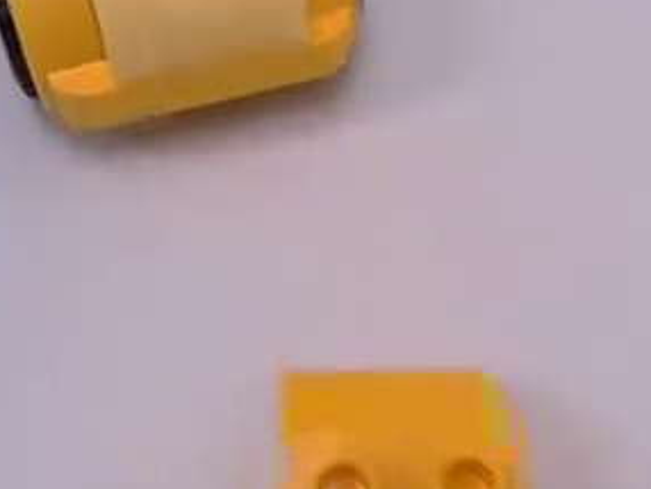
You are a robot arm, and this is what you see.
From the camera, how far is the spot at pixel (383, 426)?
about 11.2 cm

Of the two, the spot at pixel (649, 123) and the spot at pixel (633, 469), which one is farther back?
the spot at pixel (649, 123)

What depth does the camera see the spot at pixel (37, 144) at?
about 16.5 cm

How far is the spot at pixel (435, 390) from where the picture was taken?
about 11.8 cm

